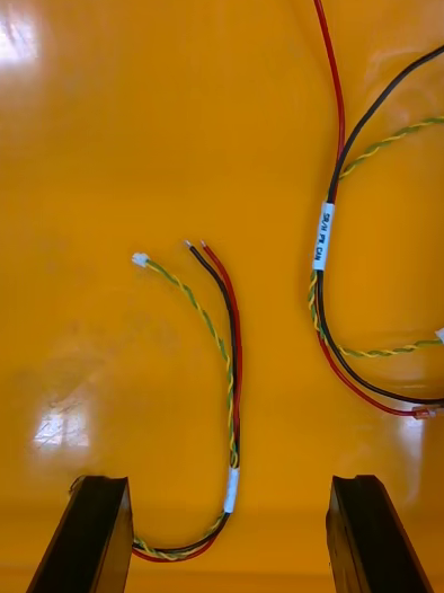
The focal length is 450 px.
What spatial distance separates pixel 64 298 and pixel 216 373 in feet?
0.220

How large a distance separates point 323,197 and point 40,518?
7.69 inches

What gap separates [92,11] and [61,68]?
21 mm

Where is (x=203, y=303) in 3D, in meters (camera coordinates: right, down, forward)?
(-0.007, 0.003, 0.172)

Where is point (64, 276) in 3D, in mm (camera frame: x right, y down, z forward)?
(-60, -8, 171)

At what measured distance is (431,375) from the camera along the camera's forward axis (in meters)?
0.178

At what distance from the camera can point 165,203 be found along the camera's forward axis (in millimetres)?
159

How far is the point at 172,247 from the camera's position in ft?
0.540

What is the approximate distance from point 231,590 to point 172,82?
22.9 cm

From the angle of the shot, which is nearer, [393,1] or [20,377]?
[393,1]

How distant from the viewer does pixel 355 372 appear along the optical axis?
0.179 metres

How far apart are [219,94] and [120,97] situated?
0.033 meters

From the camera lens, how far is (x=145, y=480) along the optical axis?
0.205m

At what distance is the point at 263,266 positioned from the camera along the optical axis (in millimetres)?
166

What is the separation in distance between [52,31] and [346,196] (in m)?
0.113

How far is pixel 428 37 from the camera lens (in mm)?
136

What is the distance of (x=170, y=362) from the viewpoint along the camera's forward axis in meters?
0.182

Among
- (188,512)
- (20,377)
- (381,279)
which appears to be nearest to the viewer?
(381,279)

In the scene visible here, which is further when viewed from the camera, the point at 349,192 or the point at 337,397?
the point at 337,397

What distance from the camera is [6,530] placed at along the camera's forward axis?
8.66 inches

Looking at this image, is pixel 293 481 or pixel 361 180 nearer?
pixel 361 180

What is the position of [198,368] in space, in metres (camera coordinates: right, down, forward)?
(-0.009, 0.029, 0.182)

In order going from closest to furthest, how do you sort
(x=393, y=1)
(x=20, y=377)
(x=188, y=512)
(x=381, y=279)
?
(x=393, y=1), (x=381, y=279), (x=20, y=377), (x=188, y=512)
